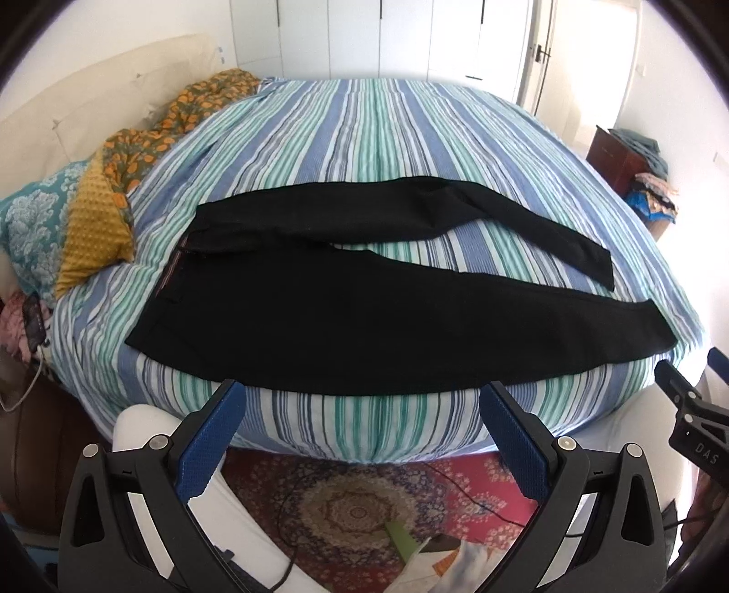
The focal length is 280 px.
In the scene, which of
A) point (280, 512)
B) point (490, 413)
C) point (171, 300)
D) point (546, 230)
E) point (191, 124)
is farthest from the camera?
point (191, 124)

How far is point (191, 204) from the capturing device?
0.51 meters

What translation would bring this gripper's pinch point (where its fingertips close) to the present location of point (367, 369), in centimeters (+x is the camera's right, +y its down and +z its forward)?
(0.7, 3.7, 16.1)

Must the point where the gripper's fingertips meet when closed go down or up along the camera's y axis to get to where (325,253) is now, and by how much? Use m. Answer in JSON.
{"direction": "up", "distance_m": 0.105}

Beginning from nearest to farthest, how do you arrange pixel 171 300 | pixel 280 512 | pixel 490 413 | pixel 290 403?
pixel 490 413
pixel 290 403
pixel 171 300
pixel 280 512

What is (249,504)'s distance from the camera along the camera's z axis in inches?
21.28

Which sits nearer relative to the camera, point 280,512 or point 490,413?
point 490,413

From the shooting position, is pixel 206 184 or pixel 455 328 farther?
pixel 206 184

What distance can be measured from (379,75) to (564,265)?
216.6 cm

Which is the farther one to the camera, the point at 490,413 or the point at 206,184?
the point at 206,184

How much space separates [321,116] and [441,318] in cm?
83.8

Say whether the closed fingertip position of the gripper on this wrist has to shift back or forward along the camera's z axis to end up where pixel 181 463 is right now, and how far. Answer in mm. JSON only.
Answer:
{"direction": "back", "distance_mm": 74}

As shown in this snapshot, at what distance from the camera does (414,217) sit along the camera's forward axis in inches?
17.72

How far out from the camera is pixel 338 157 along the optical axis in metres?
0.60

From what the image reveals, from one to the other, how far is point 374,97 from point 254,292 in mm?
1072

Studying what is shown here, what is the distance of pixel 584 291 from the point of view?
36.3 cm

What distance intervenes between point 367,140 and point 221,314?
1.928ft

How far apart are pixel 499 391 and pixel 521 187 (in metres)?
0.64

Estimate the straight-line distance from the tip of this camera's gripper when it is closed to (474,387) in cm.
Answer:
19.3

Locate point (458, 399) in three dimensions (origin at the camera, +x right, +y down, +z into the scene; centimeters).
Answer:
(10.0, 10.2, 26.6)

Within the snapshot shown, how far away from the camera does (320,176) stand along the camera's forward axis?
1.797 ft

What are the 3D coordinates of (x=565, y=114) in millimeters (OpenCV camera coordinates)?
(2197, -2019, 1903)

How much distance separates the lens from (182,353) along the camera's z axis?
0.29 metres

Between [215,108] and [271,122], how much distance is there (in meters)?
0.26

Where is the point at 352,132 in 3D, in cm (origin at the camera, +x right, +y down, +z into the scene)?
(-2.5, -48.6, 70.3)

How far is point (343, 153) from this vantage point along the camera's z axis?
0.61 m

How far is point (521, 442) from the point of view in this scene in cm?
7.0
